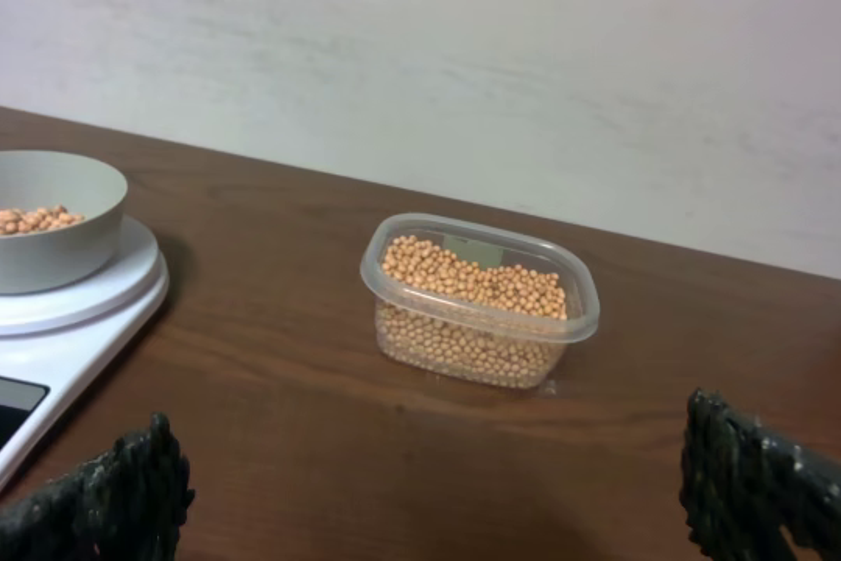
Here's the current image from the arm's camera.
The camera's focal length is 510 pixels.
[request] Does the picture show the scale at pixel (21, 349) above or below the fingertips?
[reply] Above.
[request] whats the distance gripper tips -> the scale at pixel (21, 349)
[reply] 0.289m.
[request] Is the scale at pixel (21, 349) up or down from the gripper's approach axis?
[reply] Down.
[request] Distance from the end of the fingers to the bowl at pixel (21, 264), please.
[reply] 0.285m.
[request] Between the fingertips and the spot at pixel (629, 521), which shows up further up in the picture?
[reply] The fingertips.
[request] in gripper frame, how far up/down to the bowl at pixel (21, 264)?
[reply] 0.036m down.
